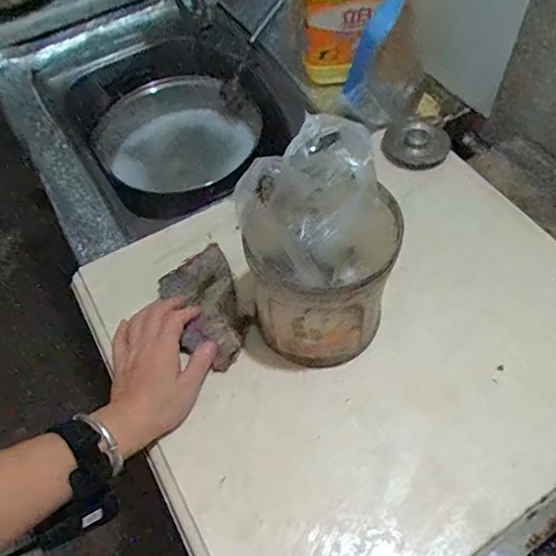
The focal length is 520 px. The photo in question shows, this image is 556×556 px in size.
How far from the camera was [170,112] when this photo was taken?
99.6 centimetres

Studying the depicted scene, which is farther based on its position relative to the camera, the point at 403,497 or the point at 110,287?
the point at 110,287

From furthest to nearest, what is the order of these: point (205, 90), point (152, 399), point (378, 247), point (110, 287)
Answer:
point (205, 90) > point (110, 287) > point (152, 399) > point (378, 247)

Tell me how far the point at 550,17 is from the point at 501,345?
411mm

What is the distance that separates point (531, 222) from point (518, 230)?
2.8 cm

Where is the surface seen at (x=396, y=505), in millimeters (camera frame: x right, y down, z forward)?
(102, 195, 448)

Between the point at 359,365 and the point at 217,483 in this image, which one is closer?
the point at 217,483

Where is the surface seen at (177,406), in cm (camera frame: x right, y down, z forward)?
(-9.4, 12.1, 49.2)

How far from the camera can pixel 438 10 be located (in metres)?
0.726

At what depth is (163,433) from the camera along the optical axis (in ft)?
1.596

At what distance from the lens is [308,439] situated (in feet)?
1.606

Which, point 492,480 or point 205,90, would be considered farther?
point 205,90

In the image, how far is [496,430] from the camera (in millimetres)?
490

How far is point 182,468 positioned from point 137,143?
0.736 metres

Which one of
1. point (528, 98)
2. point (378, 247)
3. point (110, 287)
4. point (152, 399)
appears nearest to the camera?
point (378, 247)

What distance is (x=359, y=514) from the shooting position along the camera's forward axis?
0.448 meters

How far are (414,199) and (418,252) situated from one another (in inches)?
3.18

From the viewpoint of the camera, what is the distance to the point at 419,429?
48.9cm

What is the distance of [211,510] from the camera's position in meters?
0.462

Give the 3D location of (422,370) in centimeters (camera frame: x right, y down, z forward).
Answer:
(14.3, 9.1, 51.6)

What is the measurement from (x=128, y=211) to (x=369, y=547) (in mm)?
641

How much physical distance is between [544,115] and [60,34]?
78.0 centimetres

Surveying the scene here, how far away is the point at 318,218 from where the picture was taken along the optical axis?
40.9 centimetres
